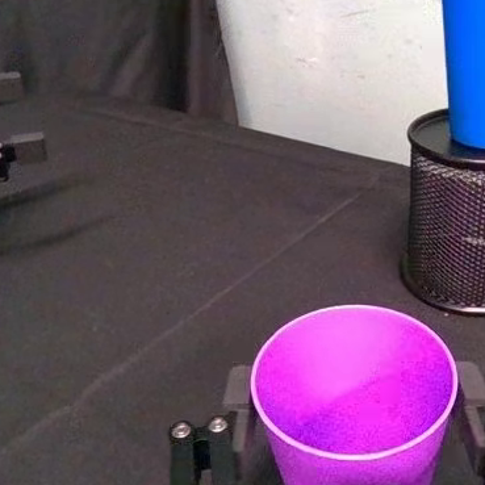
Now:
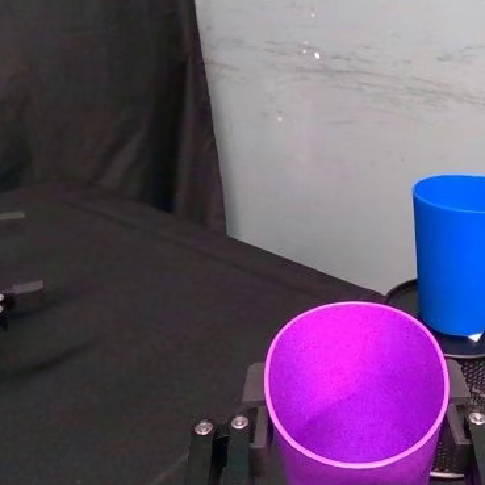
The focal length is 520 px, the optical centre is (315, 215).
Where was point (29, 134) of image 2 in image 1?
[30, 41]
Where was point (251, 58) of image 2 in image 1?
out of view
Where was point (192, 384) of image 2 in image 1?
[208, 246]
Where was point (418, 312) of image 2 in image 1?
[449, 139]
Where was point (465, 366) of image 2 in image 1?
out of view
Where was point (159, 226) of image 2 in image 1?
[169, 122]
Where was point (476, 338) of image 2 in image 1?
out of view
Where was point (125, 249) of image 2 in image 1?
[135, 141]
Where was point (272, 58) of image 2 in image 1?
out of view
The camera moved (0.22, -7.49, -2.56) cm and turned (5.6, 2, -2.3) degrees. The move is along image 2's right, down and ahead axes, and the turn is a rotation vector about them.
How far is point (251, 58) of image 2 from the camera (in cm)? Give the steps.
Match in image 1: out of view, so can't triangulate
Estimated depth ≈ 90.6 cm
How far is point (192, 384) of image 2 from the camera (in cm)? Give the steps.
Match in image 1: (208, 246)
Lens distortion: small
Corrected for the turn = (208, 246) rotated by (-5.6, -2, 2.3) degrees = (185, 293)
Parallax in y = 293 - 384 = -91 px
Pixels from centre = 293 - 215 = 78 px
Depth = (focal length * move down - pixels from centre * move ahead) / parallax = (520 * (-7.49) - 78 * (-2.56)) / (-91) = (-3894.8 - (-199.68)) / (-91) = -3695.12 / (-91) = 40.6 cm
